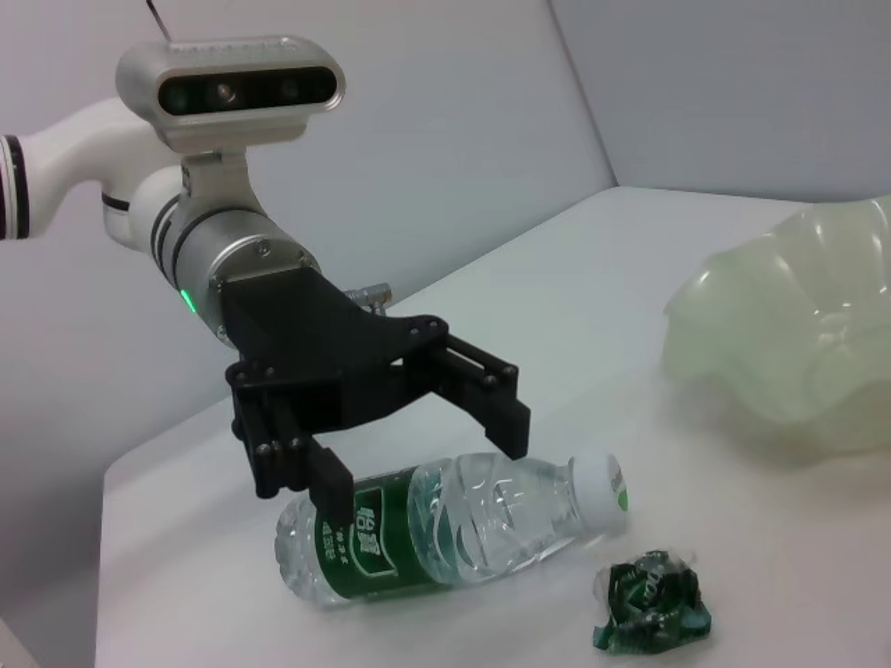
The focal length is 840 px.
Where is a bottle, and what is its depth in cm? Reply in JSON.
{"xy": [471, 518], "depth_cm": 39.4}
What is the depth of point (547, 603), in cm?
38.5
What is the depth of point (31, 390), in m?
0.79
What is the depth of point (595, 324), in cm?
62.7
